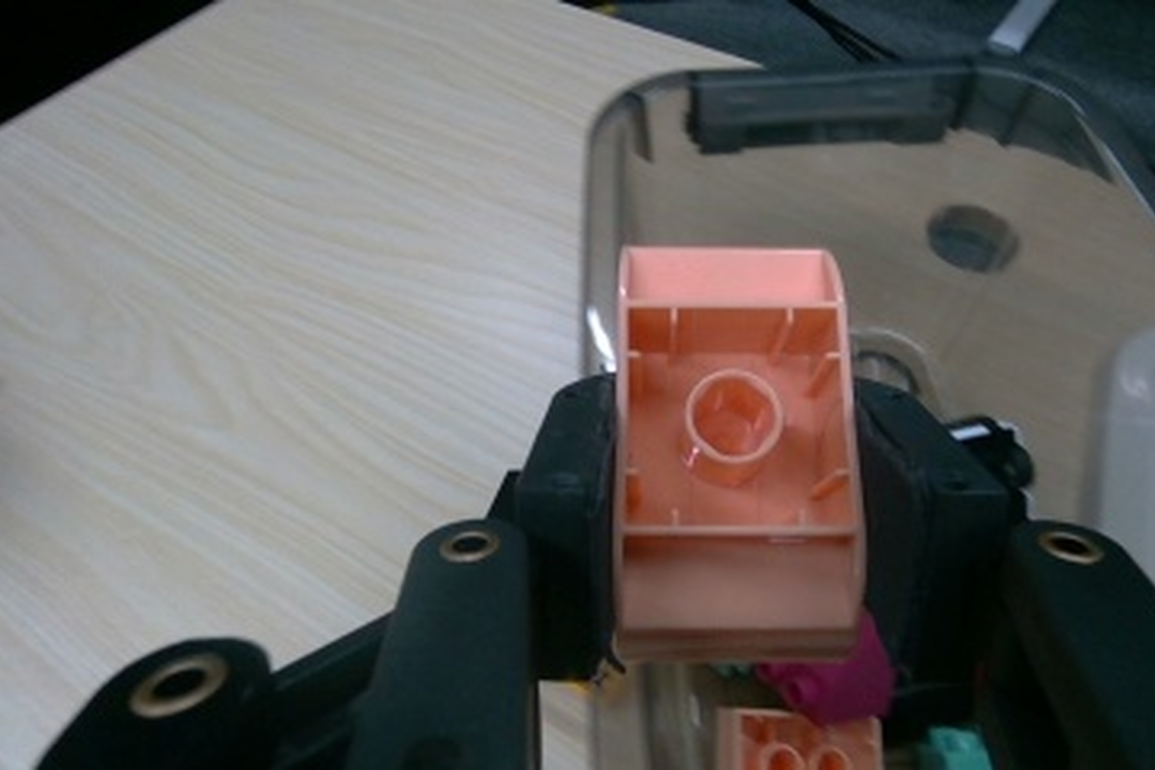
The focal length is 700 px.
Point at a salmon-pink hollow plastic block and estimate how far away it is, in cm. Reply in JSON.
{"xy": [739, 521], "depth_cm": 9.2}
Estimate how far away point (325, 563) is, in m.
0.277
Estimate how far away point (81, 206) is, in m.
0.394
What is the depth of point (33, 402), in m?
0.323
